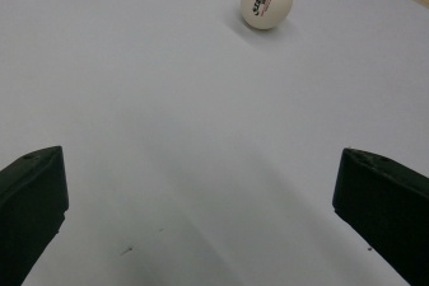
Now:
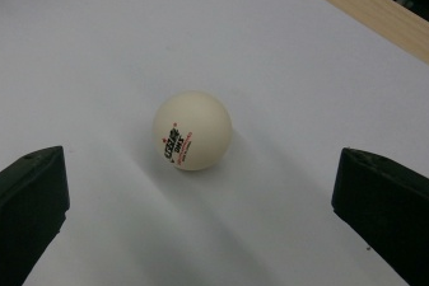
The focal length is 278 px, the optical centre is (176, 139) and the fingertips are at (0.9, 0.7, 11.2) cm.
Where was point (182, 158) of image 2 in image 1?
[265, 8]
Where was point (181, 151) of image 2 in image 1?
[266, 3]
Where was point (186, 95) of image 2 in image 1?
out of view
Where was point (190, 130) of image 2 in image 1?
out of view
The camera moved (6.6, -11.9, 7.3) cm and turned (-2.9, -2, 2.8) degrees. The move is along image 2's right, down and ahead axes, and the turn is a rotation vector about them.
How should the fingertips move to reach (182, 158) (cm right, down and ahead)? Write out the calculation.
Match in image 1: (265, 8)
Lens distortion: small
With the camera's turn undone = (265, 8) rotated by (2.9, 2, -2.8) degrees = (271, -16)
Shift in y = -16 − 158 = -174 px
Pixels from centre = -16 − 139 = -155 px
Depth = (focal length × move down − pixels from centre × move ahead) ÷ shift = (278 × (-11.9) − (-155) × 7.3) ÷ (-174) = (-3308.2 − (-1131.5)) ÷ (-174) = -2176.7 ÷ (-174) = 12.5 cm
Right of the camera = (x − centre x) × depth ÷ focal length = (182 − 176) × 12.5 ÷ 278 = 0.3 cm
Down from the camera = (y − centre y) × depth ÷ focal length = (158 − 139) × 12.5 ÷ 278 = 0.9 cm
Offset = (right, down, depth) − fingertips = (0.3, 0.9, 12.5) − (0.9, 0.7, 11.2) = (-0.6, 0.2, 1.3) cm
If I closed now, would that point be between the fingertips? maybe
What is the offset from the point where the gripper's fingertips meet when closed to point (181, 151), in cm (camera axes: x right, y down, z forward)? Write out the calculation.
Match in image 1: (266, 3)
Lens distortion: small
With the camera's turn undone = (266, 3) rotated by (2.9, 2, -2.8) degrees = (272, -21)
Shift in y = -21 − 151 = -172 px
Pixels from centre = -21 − 139 = -160 px
Depth = (focal length × move down − pixels from centre × move ahead) ÷ shift = (278 × (-11.9) − (-160) × 7.3) ÷ (-172) = (-3308.2 − (-1168)) ÷ (-172) = -2140.2 ÷ (-172) = 12.4 cm
Right of the camera = (x − centre x) × depth ÷ focal length = (181 − 176) × 12.4 ÷ 278 = 0.2 cm
Down from the camera = (y − centre y) × depth ÷ focal length = (151 − 139) × 12.4 ÷ 278 = 0.5 cm
Offset = (right, down, depth) − fingertips = (0.2, 0.5, 12.4) − (0.9, 0.7, 11.2) = (-0.7, -0.2, 1.2) cm
If I closed now, would that point be between the fingertips? maybe
